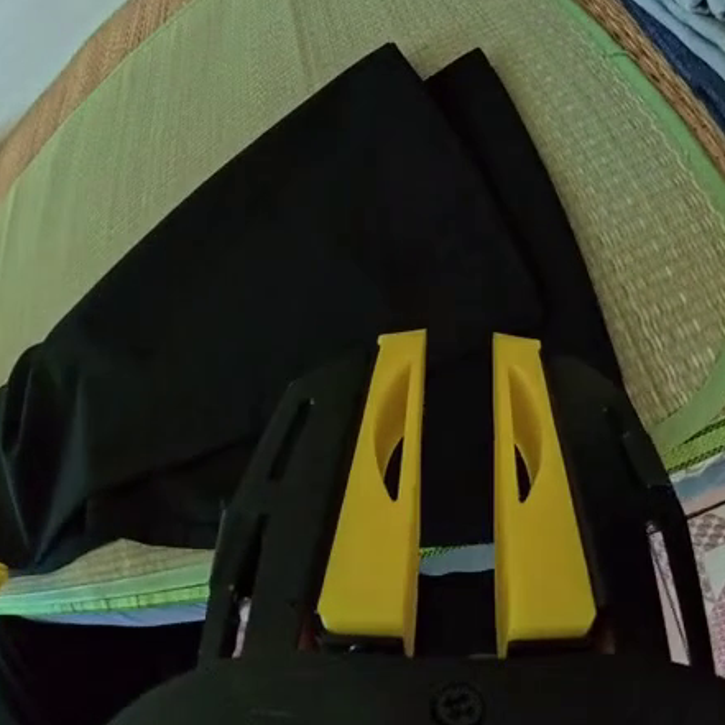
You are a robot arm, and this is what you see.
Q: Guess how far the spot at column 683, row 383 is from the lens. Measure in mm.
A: In camera coordinates, the spot at column 683, row 383 has a depth of 182 mm.
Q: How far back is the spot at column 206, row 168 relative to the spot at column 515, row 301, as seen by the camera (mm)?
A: The difference in camera distance, the spot at column 206, row 168 minus the spot at column 515, row 301, is 180 mm.
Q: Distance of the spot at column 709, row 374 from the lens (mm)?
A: The range from the camera to the spot at column 709, row 374 is 175 mm.
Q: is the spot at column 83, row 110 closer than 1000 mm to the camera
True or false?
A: true
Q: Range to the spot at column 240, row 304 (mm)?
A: Along the camera's viewing axis, the spot at column 240, row 304 is 323 mm out.
